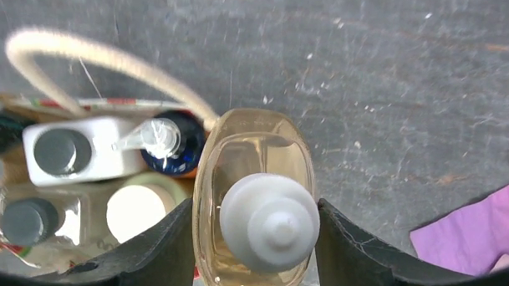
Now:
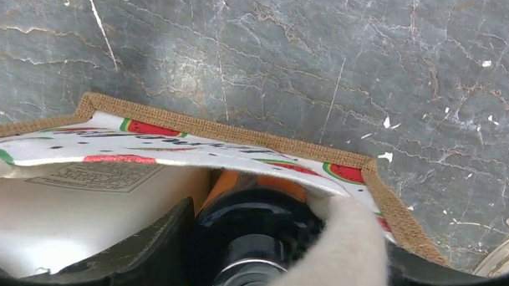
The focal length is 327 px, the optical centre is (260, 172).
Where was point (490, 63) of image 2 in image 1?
[311, 55]
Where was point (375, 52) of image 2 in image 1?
[247, 62]
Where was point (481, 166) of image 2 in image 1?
[327, 114]
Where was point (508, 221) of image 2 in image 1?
[355, 143]
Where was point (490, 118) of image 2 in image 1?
[322, 85]
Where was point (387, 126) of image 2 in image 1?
[265, 102]
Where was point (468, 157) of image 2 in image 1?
[318, 110]
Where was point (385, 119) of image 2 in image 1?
[263, 97]
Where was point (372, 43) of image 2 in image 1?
[244, 58]
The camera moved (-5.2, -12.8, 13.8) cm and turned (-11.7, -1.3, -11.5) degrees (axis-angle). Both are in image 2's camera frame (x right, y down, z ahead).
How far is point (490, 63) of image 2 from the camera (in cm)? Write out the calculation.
In image 1: (311, 55)
Lens distortion: small
With the camera's turn undone = (311, 55) rotated by (11.7, 1.3, 11.5) degrees = (356, -13)
Shift in x = 356 - 490 = -134 px
Pixels from centre = 356 - 260 = 96 px
Depth = (focal length · move right - pixels from centre · move ahead) / shift = (327 · (-5.2) - 96 · 13.8) / (-134) = (-1700.4 - 1324.8) / (-134) = -3025.2 / (-134) = 22.6 cm
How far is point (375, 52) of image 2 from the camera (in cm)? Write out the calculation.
In image 1: (247, 62)
Lens distortion: small
With the camera's turn undone = (247, 62) rotated by (11.7, 1.3, 11.5) degrees = (285, -18)
Shift in x = 285 - 375 = -90 px
Pixels from centre = 285 - 260 = 25 px
Depth = (focal length · move right - pixels from centre · move ahead) / shift = (327 · (-5.2) - 25 · 13.8) / (-90) = (-1700.4 - 345) / (-90) = -2045.4 / (-90) = 22.7 cm
